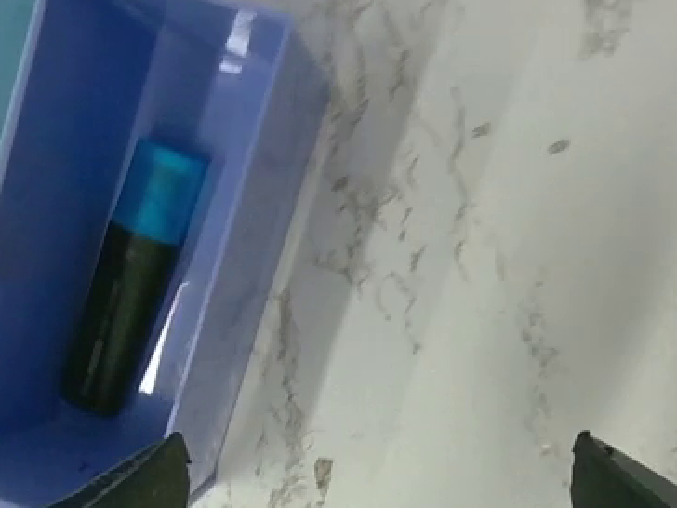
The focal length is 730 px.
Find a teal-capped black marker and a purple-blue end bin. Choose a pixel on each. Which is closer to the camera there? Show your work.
Teal-capped black marker: at (127, 291), depth ≈ 27.1 cm
Purple-blue end bin: at (38, 133), depth ≈ 22.4 cm
Depths: 22.4 < 27.1
Closer to the camera: purple-blue end bin
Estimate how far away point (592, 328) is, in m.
0.267
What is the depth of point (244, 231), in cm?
22.5
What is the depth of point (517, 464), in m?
0.277
